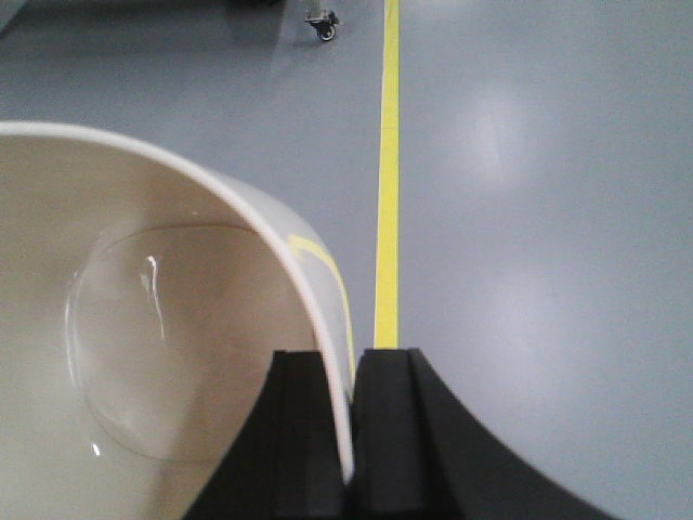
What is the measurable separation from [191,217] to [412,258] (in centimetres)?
117.8

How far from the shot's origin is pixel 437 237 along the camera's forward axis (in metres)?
1.38

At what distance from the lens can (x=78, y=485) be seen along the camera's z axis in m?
0.19

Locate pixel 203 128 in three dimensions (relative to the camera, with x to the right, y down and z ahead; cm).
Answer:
(-46.5, -37.1, 174.5)

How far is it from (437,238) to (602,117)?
712mm

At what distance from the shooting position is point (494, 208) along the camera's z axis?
1.44 m

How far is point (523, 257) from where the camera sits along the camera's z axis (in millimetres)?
1322

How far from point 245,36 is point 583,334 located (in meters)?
1.65

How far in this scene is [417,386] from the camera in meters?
0.10

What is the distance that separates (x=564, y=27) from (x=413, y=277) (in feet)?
4.22

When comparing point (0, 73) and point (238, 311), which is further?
point (0, 73)

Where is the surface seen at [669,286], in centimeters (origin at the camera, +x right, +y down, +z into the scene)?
(73.9, 10.1, 123.7)

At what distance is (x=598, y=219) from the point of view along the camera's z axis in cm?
138.3

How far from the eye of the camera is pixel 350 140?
166.0cm

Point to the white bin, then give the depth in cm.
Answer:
(141, 324), 20.2 cm

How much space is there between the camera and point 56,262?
7.42 inches

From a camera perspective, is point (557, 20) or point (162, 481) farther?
point (557, 20)
